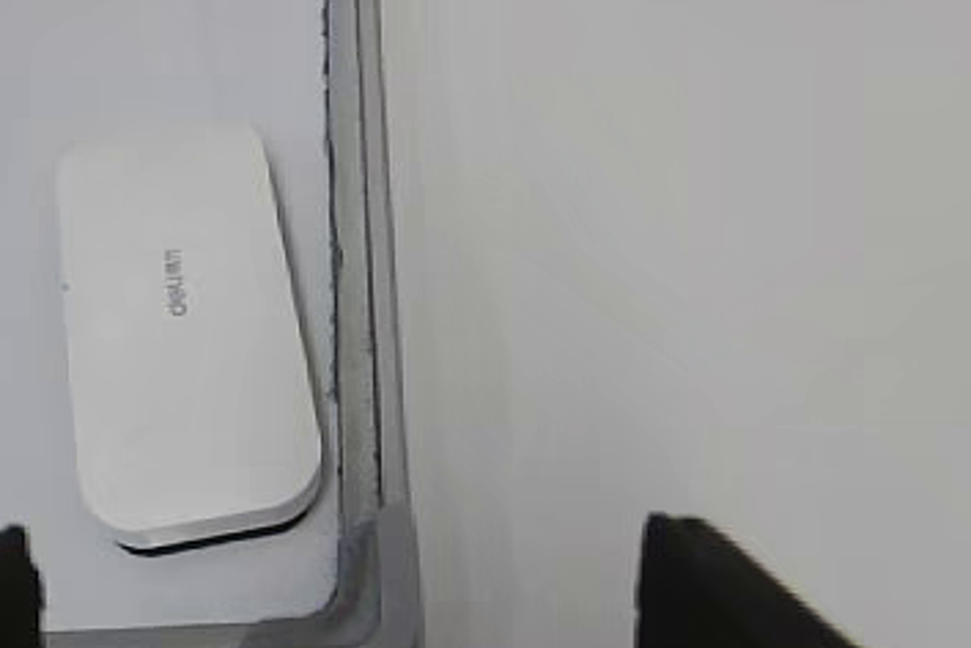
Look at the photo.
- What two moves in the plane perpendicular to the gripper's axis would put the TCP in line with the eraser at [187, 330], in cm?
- Left: 3.5 centimetres / down: 8.0 centimetres.
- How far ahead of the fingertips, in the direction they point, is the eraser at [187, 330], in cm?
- ~24.0 centimetres.
